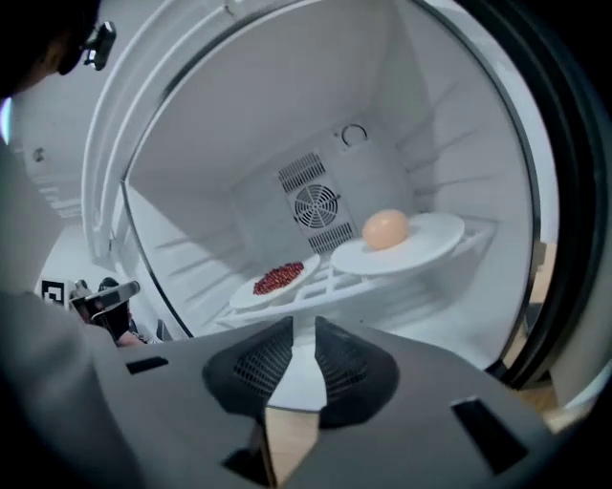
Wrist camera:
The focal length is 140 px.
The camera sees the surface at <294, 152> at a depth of 25 centimetres.
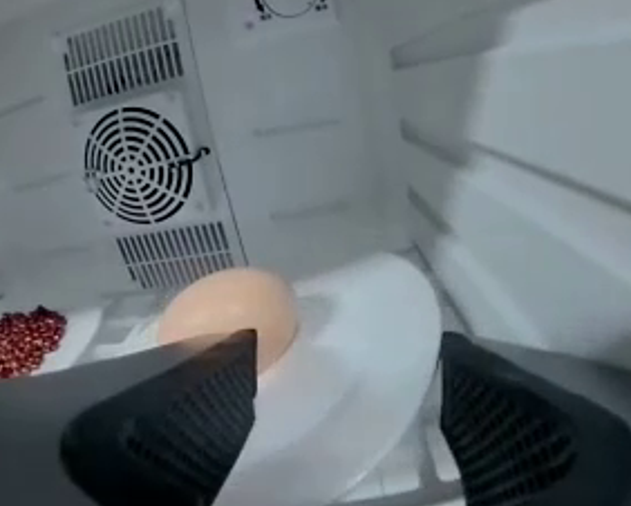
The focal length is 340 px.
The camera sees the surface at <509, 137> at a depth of 7 centimetres.
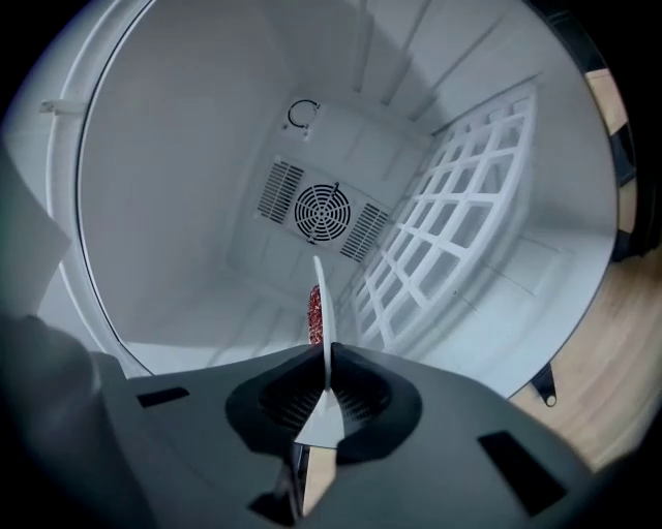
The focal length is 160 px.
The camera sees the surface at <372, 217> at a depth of 22 centimetres.
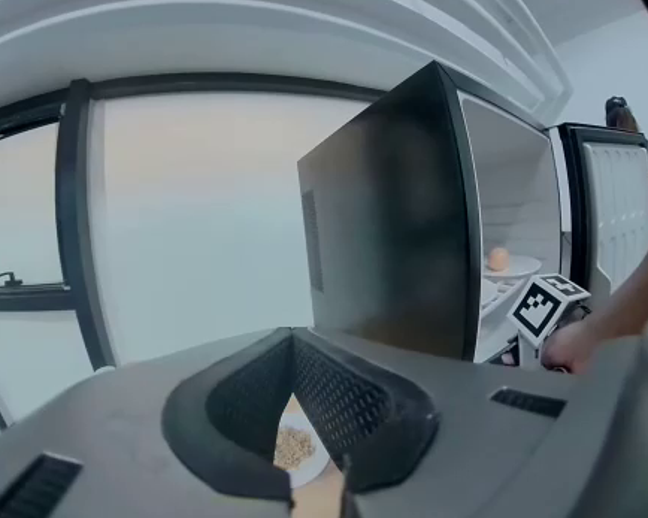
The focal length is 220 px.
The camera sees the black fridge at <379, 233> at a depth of 26 centimetres.
